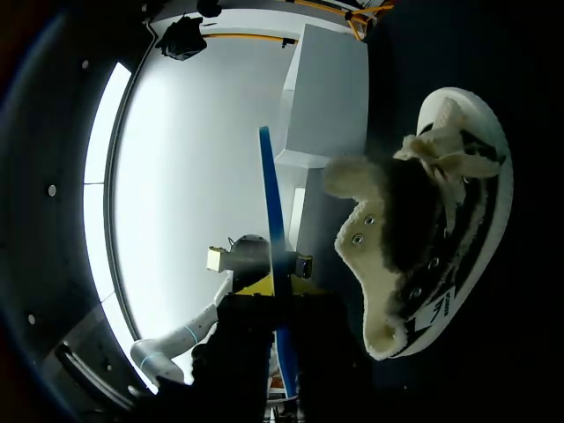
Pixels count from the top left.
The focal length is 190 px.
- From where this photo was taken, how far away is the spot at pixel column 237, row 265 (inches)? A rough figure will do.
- Around 10 inches
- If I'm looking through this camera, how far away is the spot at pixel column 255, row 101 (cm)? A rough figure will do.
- Around 134 centimetres
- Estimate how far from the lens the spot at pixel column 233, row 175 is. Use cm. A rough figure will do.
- Around 142 centimetres
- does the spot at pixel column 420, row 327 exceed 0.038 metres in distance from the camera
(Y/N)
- Y
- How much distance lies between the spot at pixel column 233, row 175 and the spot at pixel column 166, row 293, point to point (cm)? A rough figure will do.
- Around 136 centimetres
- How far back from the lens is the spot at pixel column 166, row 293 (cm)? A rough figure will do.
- Around 146 centimetres
